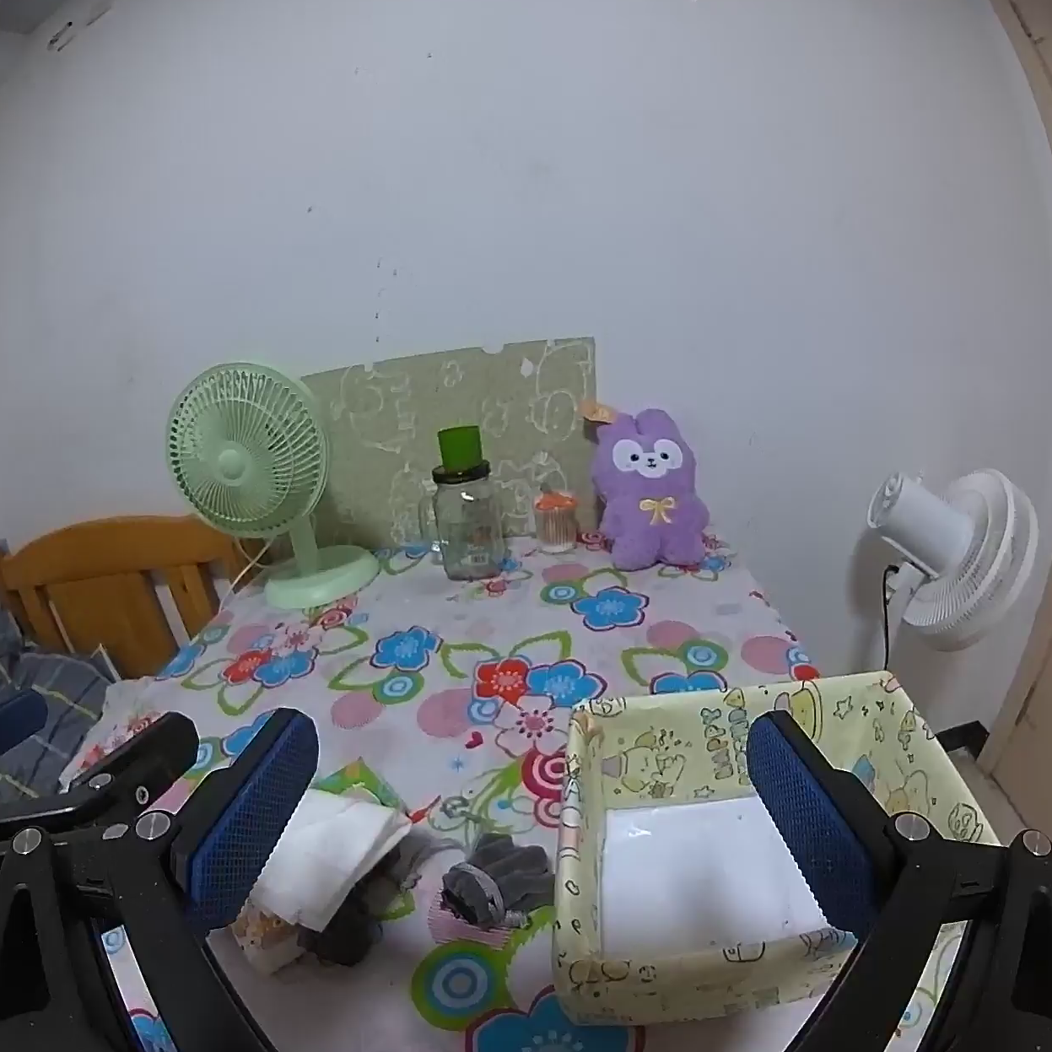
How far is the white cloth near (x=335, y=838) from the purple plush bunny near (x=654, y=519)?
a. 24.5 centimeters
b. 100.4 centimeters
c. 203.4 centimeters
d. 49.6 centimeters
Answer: d
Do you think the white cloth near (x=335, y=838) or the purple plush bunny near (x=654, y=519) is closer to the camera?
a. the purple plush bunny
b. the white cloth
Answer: b
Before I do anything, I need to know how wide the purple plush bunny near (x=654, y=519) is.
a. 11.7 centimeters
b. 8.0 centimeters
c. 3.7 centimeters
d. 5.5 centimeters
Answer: a
